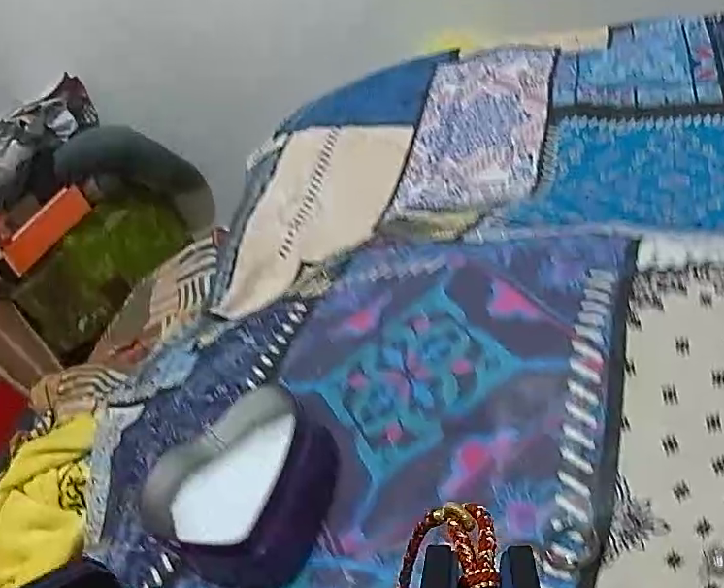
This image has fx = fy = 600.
Does the gap between the lens and the spot at (362, 124) exceed 3.1 ft?
a) No
b) Yes
a) No
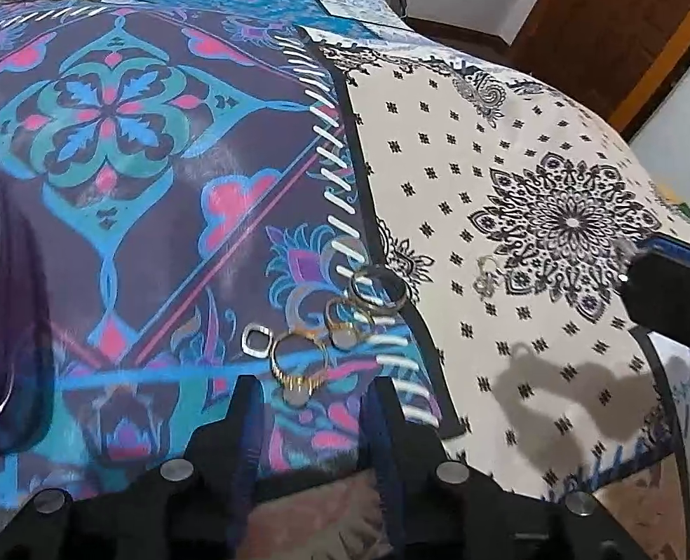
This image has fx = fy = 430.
Does the gap between the lens and the spot at (60, 331) exceed 0.19 ft?
a) No
b) Yes
b) Yes
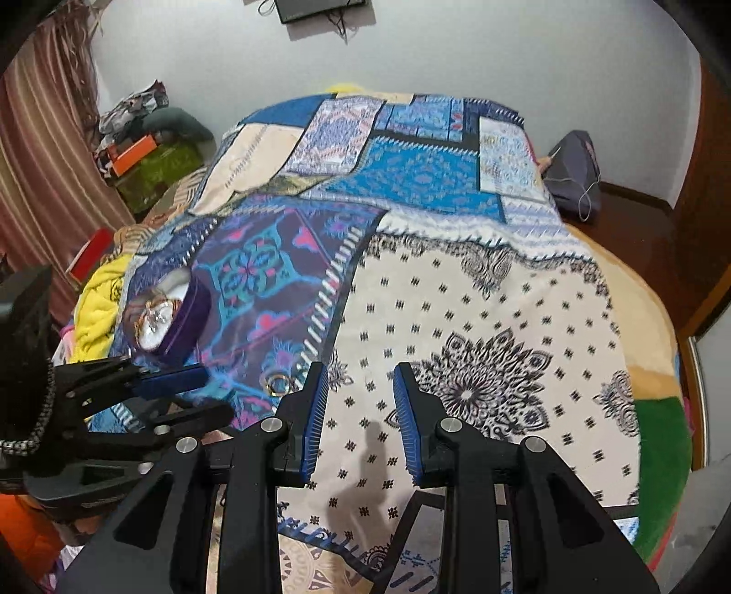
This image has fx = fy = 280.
Does the gap between the lens and the spot at (274, 100) exceed 2 ft?
a) No
b) Yes
b) Yes
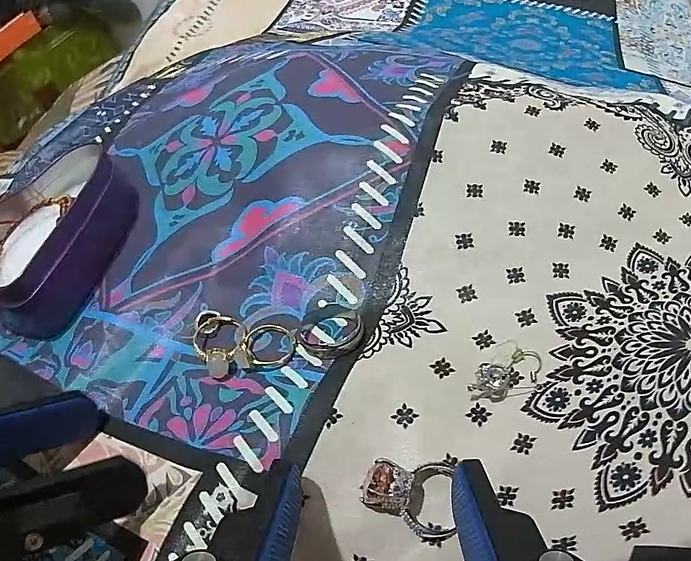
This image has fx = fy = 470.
Does the gap between the lens and the spot at (440, 509) exceed 0.9 ft?
a) No
b) Yes
a) No
